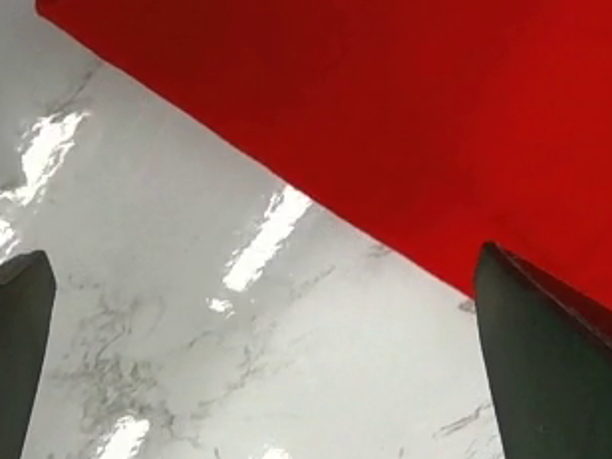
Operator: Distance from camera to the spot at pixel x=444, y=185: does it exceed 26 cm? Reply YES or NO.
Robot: NO.
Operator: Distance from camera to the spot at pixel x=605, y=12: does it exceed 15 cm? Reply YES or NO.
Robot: YES.
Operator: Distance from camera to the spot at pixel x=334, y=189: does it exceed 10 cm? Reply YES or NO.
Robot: YES.
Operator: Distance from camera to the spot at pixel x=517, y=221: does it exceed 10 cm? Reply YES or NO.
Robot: YES.
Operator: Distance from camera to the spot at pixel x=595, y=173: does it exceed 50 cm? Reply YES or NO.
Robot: NO.
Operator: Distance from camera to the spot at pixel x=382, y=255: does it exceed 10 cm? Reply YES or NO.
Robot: YES.
